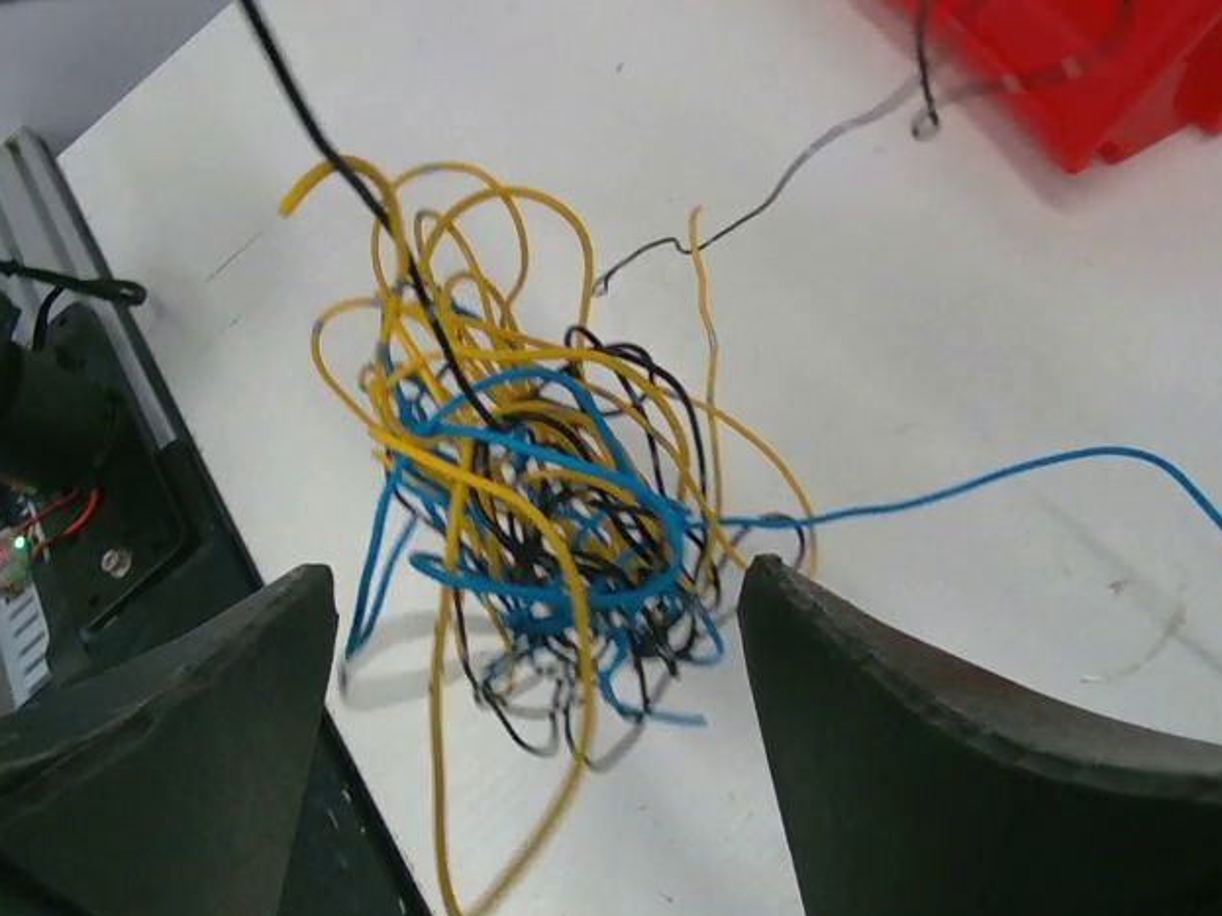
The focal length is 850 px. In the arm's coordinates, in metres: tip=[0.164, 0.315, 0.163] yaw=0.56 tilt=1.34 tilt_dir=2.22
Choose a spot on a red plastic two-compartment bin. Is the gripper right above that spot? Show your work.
Red plastic two-compartment bin: at (1140, 67)
Spot straight below the gripper: (712, 716)
Gap right in the picture: about 0.154 m
Gap up in the picture: about 0.167 m
Picture right, in the arm's axes = (cos(yaw), sin(yaw)) = (cos(0.56), sin(0.56)) = (0.847, 0.531)
Picture up, in the arm's axes = (-sin(yaw), cos(yaw)) = (-0.531, 0.847)
Move = gap right * picture right + gap up * picture up = 0.154 * (0.847, 0.531) + 0.167 * (-0.531, 0.847) = (0.042, 0.223) m
Target = tip + move = (0.164, 0.315) + (0.042, 0.223) = (0.206, 0.538) m
Distance to move = sqrt(0.042^2 + 0.223^2) = 0.227 m
Lined up (within 0.02 m)? 0.227 >= 0.02, so no
